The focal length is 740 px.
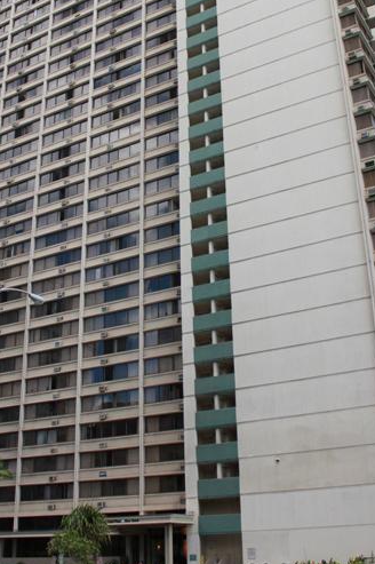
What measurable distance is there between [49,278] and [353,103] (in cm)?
3378

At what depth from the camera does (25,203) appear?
78132mm

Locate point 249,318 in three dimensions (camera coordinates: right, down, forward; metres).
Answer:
(4.63, 2.69, 55.28)

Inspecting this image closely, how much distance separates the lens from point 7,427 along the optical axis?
230 feet

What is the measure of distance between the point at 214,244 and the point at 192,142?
1019 centimetres

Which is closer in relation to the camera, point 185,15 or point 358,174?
point 358,174

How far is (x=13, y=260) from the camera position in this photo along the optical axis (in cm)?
7630

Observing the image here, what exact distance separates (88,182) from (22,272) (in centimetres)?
1159

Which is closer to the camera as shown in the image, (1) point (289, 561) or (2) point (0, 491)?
(1) point (289, 561)

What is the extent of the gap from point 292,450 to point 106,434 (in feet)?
62.4

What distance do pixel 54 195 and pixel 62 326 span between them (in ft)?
47.9

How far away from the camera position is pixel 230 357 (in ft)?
183

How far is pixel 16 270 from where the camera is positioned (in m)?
76.1

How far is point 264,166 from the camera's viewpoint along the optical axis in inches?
2289

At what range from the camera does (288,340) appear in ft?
174

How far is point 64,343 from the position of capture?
68845 mm

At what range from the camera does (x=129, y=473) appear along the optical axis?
61.4 m

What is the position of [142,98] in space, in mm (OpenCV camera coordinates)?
(-4497, -18205, 72482)

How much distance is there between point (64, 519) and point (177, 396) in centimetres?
1878

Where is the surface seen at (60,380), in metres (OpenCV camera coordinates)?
(-11.74, 9.00, 68.70)

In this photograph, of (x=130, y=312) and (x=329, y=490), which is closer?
(x=329, y=490)
